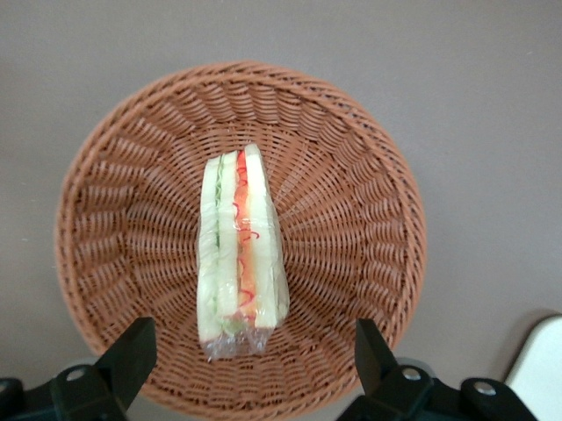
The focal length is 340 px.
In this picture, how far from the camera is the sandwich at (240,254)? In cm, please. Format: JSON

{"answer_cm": 21.6}

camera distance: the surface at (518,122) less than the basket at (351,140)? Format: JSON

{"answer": false}

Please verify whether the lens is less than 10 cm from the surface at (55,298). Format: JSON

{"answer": false}

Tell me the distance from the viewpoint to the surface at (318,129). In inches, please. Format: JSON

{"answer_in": 11.1}

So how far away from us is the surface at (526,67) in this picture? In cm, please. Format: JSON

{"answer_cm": 30.5}

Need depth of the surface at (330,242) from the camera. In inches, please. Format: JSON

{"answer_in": 12.1}

